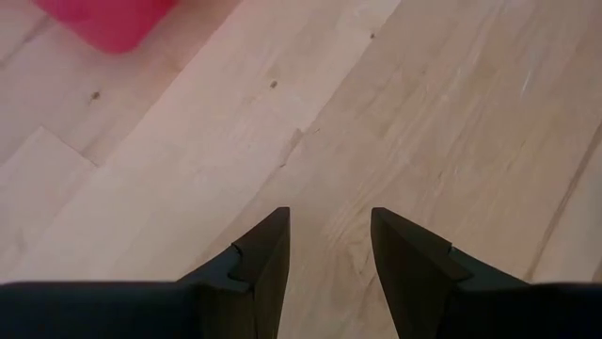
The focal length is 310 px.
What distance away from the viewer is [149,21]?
205mm

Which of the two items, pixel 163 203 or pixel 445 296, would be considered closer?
pixel 445 296

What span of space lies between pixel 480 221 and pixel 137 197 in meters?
0.24

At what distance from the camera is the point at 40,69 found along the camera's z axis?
0.664ft

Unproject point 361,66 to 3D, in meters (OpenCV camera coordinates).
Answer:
(0.044, -0.080, 0.228)

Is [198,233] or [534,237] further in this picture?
[534,237]

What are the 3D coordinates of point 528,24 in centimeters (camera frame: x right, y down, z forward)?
(18.7, -12.3, 25.1)

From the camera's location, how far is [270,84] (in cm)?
21.9

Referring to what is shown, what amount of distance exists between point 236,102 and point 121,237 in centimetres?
11.7

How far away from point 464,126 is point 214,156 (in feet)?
0.61

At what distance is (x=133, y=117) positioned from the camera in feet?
0.67

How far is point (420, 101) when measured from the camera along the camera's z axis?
9.05 inches

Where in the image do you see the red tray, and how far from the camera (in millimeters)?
(107, 23), 174 millimeters

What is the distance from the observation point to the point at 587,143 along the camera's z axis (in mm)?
240

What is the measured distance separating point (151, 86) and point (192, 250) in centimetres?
11.6

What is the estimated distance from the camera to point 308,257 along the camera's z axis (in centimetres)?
20.5

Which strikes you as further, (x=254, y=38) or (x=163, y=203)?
(x=254, y=38)

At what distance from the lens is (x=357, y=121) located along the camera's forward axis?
0.728 feet
